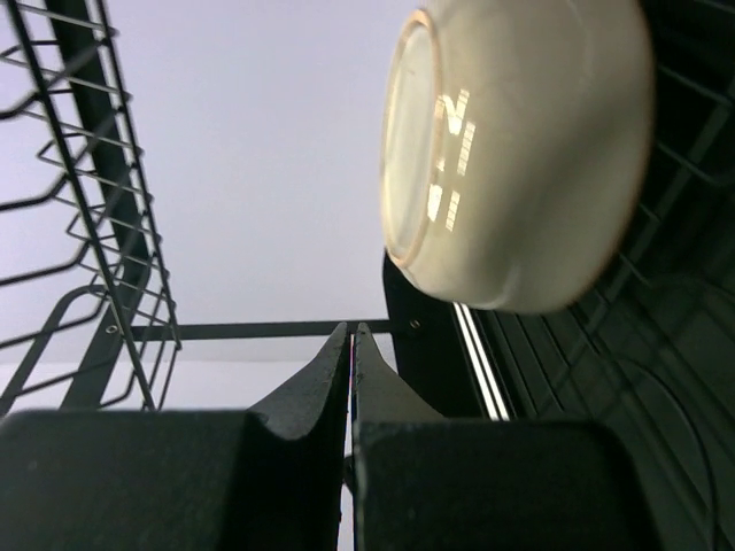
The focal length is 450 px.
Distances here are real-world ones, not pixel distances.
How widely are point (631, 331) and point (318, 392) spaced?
6.06 inches

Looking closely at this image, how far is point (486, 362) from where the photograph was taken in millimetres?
294

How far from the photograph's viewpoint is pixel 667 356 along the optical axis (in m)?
0.17

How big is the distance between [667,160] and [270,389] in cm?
68.0

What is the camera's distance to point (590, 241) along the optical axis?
0.507 feet

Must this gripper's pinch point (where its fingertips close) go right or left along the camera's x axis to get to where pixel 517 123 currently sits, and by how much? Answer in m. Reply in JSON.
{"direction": "right", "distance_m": 0.052}

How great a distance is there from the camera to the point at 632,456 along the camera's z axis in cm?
18.6

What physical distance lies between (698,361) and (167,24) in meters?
0.47

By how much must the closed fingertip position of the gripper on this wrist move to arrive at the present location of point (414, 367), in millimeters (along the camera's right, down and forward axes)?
(32, 30, 128)

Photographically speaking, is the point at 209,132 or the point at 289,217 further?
the point at 289,217

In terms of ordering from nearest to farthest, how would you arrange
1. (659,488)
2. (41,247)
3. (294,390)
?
(294,390)
(659,488)
(41,247)

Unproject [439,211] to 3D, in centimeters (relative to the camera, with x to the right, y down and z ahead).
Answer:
(2.2, -2.3, 15.4)

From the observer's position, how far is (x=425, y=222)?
0.523 feet

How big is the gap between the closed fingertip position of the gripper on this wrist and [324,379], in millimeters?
51

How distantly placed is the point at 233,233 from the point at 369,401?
534 millimetres

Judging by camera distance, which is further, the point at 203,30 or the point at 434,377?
the point at 203,30

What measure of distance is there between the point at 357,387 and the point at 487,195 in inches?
3.26

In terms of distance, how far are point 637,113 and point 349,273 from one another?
53.0cm

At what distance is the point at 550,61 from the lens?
0.14 meters

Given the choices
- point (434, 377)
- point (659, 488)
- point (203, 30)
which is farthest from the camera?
point (203, 30)

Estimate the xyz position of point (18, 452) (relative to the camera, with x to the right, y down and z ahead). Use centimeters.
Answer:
(-2.6, 1.2, 3.2)

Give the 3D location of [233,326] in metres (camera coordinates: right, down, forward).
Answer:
(-0.091, 0.030, 0.287)

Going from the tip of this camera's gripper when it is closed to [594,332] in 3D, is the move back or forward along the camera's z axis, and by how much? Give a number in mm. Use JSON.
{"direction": "forward", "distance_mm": 62}

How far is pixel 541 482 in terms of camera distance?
3.1 cm

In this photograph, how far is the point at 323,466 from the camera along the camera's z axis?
5.2 centimetres

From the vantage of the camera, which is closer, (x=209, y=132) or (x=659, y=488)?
(x=659, y=488)

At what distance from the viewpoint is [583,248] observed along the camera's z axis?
156 mm
